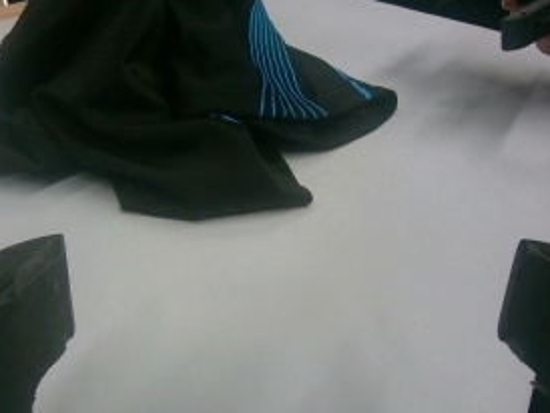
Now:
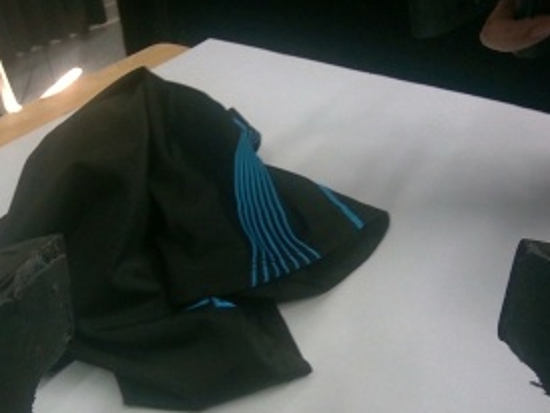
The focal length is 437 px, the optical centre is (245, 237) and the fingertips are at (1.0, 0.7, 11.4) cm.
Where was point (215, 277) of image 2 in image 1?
[225, 96]
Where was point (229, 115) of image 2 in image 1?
out of view
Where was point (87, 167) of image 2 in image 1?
out of view
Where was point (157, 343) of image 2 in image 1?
[161, 146]
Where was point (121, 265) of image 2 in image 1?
[131, 62]
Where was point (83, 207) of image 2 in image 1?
[98, 5]
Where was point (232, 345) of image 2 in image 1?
[238, 155]
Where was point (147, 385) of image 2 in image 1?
[146, 188]
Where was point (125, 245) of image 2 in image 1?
[137, 43]
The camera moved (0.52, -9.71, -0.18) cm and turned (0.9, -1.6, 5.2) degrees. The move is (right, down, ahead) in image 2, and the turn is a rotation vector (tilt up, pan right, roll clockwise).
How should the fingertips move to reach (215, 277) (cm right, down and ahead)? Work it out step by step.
Same point in image 1: (225, 96)
Lens distortion: small
Without the rotation = (225, 96) rotated by (-0.9, 1.6, -5.2) degrees = (225, 106)
Shift in y = 106 − 277 = -171 px
Pixels from centre = 106 − 237 = -131 px
Depth = (focal length × move down − pixels from centre × move ahead) ÷ shift = (437 × (-9.71) − (-131) × (-0.18)) ÷ (-171) = (-4243.27 − 23.58) ÷ (-171) = -4266.85 ÷ (-171) = 25.0 cm
Right of the camera = (x − centre x) × depth ÷ focal length = (215 − 245) × 25.0 ÷ 437 = -1.7 cm
Down from the camera = (y − centre y) × depth ÷ focal length = (277 − 237) × 25.0 ÷ 437 = 2.3 cm
From the fingertips = (right, down, depth) − fingertips = (-1.7, 2.3, 25.0) − (1.0, 0.7, 11.4) = (-2.7, 1.6, 13.6) cm
Is that point where the fingertips would close? no
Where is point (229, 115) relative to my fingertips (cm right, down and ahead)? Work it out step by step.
Same point in image 1: out of view, so can't triangulate
Estimated depth ≈ 32.0 cm
Right of the camera = (x − centre x) × depth ÷ focal length = (229 − 245) × 32.0 ÷ 437 = -1.2 cm
Down from the camera = (y − centre y) × depth ÷ focal length = (115 − 237) × 32.0 ÷ 437 = -8.9 cm
From the fingertips = (right, down, depth) − fingertips = (-1.2, -8.9, 32.0) − (1.0, 0.7, 11.4) = (-2.2, -9.6, 20.6) cm
Is that point where the fingertips would close? no
